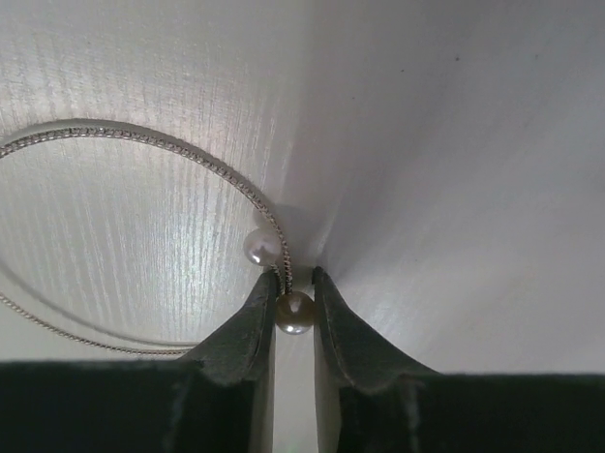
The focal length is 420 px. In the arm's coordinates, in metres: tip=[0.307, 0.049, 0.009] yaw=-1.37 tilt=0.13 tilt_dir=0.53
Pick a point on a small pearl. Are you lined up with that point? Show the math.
Small pearl: pixel (293, 304)
Where the gripper would land: (297, 278)
Offset right in the picture ~ -0.001 m
Offset up in the picture ~ -0.006 m
Picture right, in the arm's axes = (cos(yaw), sin(yaw)) = (cos(-1.37), sin(-1.37)) = (0.199, -0.980)
Picture up, in the arm's axes = (-sin(yaw), cos(yaw)) = (0.980, 0.199)
Move = offset right * picture right + offset up * picture up = -0.001 * (0.199, -0.980) + (-0.006) * (0.980, 0.199) = (-0.006, 0.000) m
Goal = tip + move = (0.307, 0.049) + (-0.006, 0.000) = (0.301, 0.049) m
Length of the move = sqrt((-0.006)**2 + 0.000**2) = 0.006 m
Lined up (within 0.02 m)? 0.006 < 0.02, so yes
